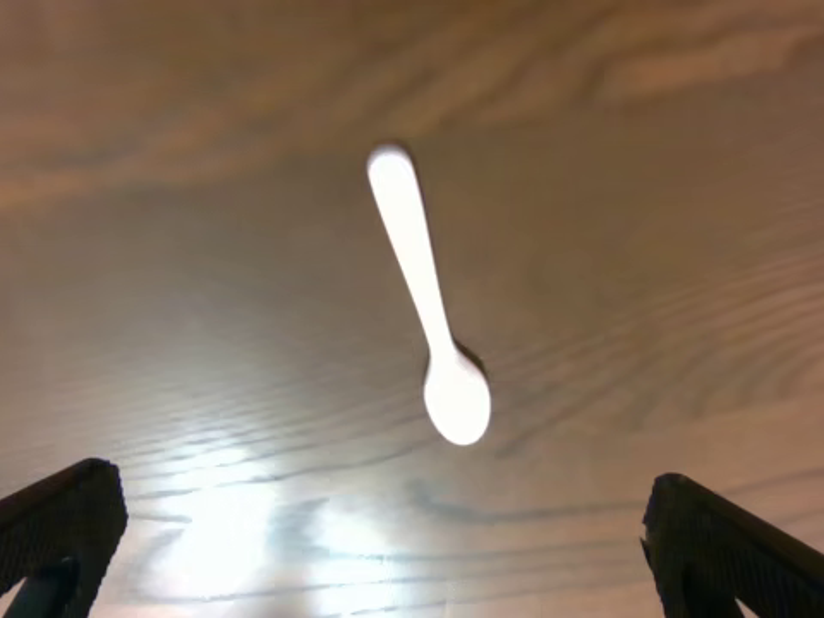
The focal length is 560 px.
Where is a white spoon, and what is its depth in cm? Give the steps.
Position in the image: (455, 387)
Edge pixels: (375, 149), (472, 442)
Size in pixels = sqrt((472 - 375)^2 + (442 - 149)^2) = 309 px
Real size: about 16.2 cm
Depth = focal length * real size / size in pixels = 560 * 16.2 / 309 = 29.4 cm
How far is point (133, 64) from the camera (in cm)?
25.6
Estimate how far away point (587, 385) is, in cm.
30.1
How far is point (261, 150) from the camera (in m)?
0.267
